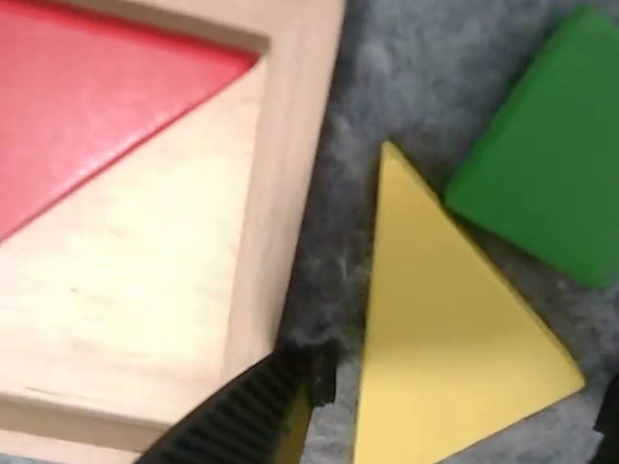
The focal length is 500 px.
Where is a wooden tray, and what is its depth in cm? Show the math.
Pixel: (142, 290)
Edge pixels: (60, 202), (293, 251)
Size in the image = sqrt((293 - 60)^2 + (251 - 202)^2) = 238 px
Real size: about 4.8 cm
Distance from the camera = focal length * real size / size in the image = 500 * 4.8 / 238 = 10.1 cm
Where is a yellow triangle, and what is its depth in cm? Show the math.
Pixel: (461, 361)
Edge pixels: (368, 322), (557, 340)
Size in the image = sqrt((557 - 368)^2 + (340 - 322)^2) = 190 px
Real size: about 3.9 cm
Distance from the camera = focal length * real size / size in the image = 500 * 3.9 / 190 = 10.3 cm
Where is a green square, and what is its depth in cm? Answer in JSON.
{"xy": [583, 169], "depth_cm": 8.1}
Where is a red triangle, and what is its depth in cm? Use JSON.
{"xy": [91, 85], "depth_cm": 8.4}
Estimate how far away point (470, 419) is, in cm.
11.3
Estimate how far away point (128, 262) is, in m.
0.106
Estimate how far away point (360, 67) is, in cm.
8.4
